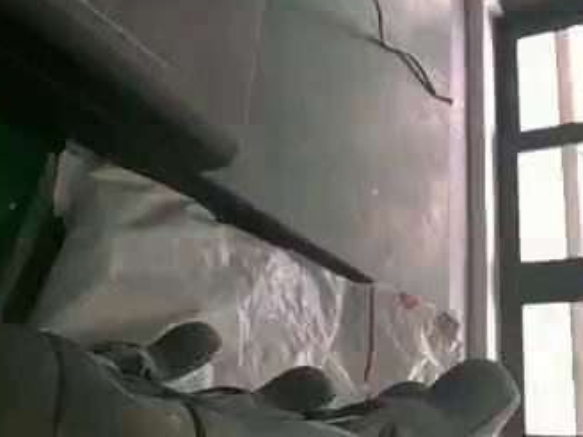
| farther object (the spot at pixel (100, 249) | the spot at pixel (137, 18)) | The spot at pixel (100, 249). |
| distance camera to the parcel at (265, 324) | 42.4 centimeters. |
| direct distance the spot at pixel (86, 178)–the parcel at (265, 324) | 12.4 centimeters. |
| sensor-to-spot at pixel (207, 230) distance | 41.0 centimeters. |
| camera-to-spot at pixel (22, 263) distance | 36.5 centimeters. |
| range to the spot at pixel (59, 178) | 38.4 centimeters. |
| the spot at pixel (240, 285) depth from viewpoint | 41.6 centimeters. |
| the spot at pixel (240, 285) → the spot at pixel (207, 230) length | 3.5 centimeters. |
